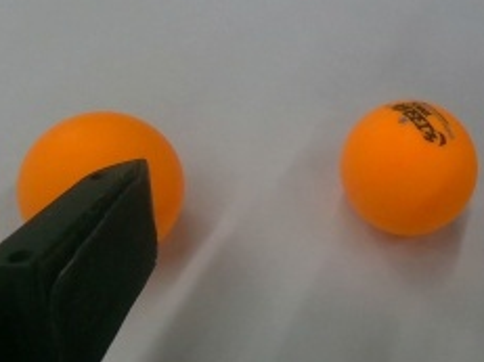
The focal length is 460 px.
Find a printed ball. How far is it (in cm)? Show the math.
Position in the image: (407, 168)
Edge pixels: (378, 229), (439, 107)
Apparent span = sqrt((439 - 378)^2 + (229 - 107)^2) = 136 px
Real span ≈ 3.8 cm
Depth = focal length * real span / apparent span = 460 * 3.8 / 136 = 12.9 cm
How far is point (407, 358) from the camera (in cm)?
12.1
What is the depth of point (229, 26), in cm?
20.9
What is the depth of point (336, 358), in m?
0.118
